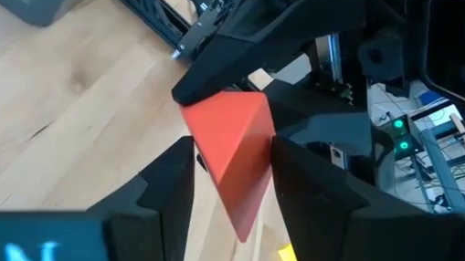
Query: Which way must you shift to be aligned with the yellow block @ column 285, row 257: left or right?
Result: right
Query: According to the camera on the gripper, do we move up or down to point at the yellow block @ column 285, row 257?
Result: down
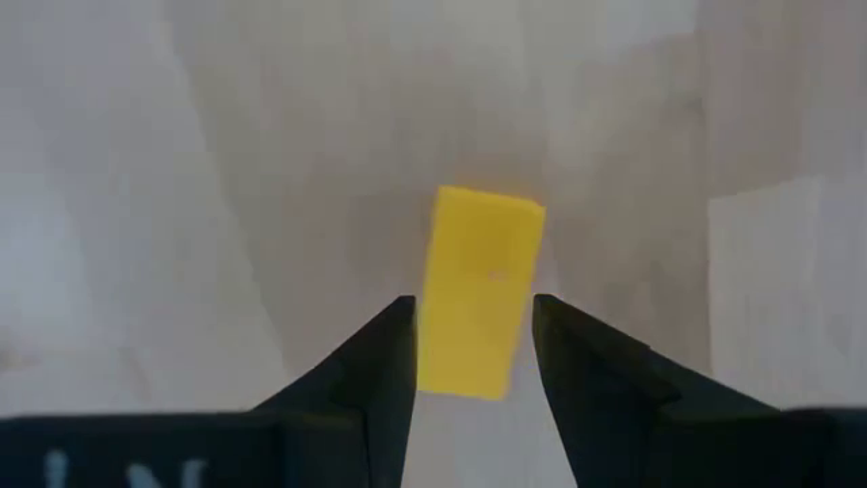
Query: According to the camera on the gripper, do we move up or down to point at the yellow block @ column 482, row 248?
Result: up
